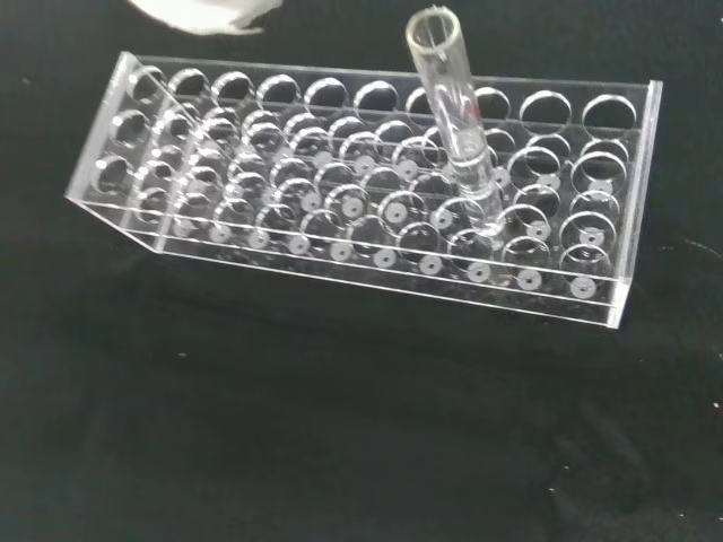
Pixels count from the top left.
From where this photo was taken, how far away is pixel [697, 516]? 27.6 cm
Give a pixel on a test tube, and its distance along the optical axis in cm. It may not be in the frame, in which case answer NOT_FOUND. [456, 125], 24.2 cm
